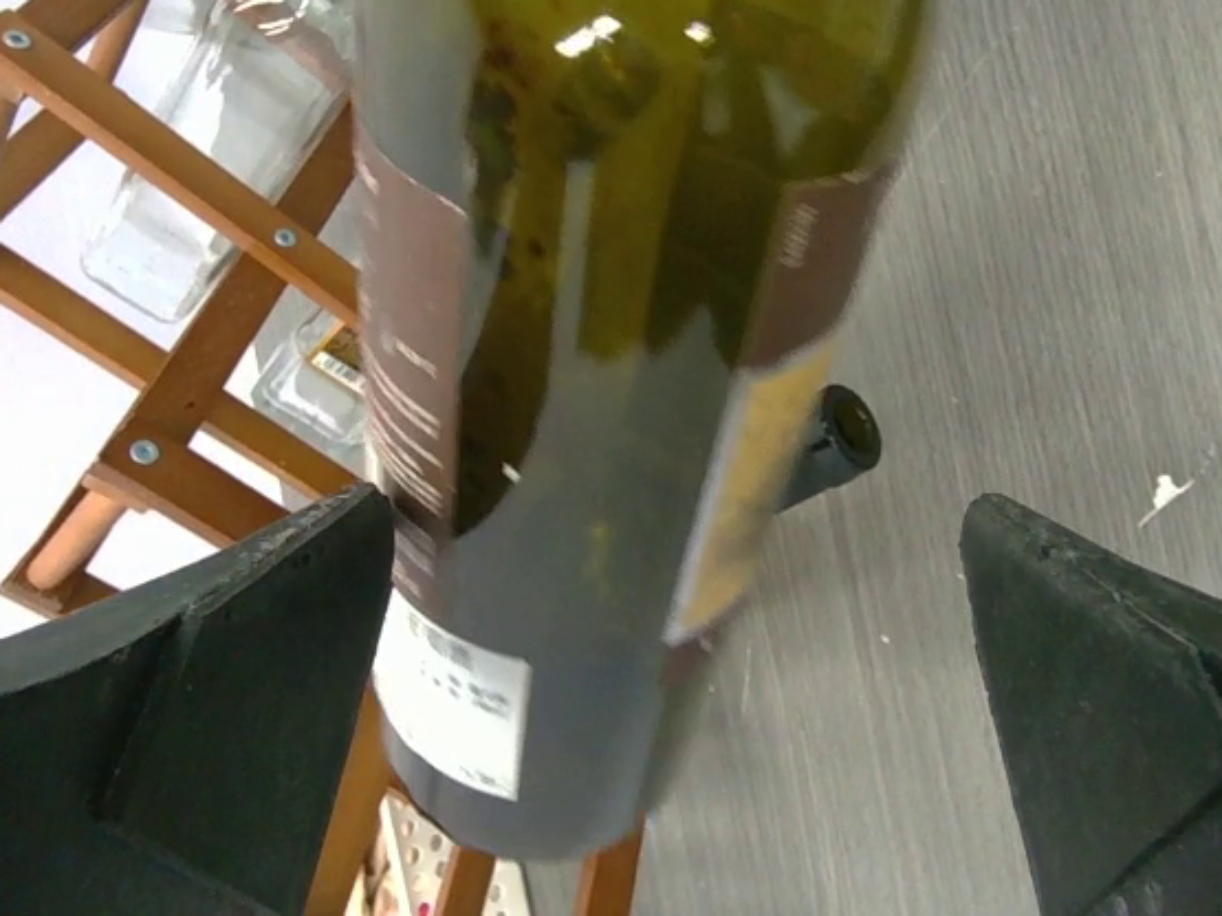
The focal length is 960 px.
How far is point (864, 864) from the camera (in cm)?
40.8
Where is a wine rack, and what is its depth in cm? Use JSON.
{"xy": [47, 51], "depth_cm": 32.1}
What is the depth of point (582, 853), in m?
0.20
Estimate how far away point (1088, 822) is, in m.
0.10
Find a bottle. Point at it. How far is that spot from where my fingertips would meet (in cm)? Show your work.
Where the fingertips would meet: at (674, 508), depth ≈ 14.9 cm
Bottle: at (641, 23), depth ≈ 9.5 cm
Forward = object depth - fingertip depth = 9.5 - 14.9 = -5.4 cm
Right of the fingertips ≈ -0.2 cm
Down from the fingertips ≈ -5.5 cm
Total distance = √(forward² + right² + down²) = √((-5.4)² + (-0.2)² + (-5.5)²) = 7.7 cm
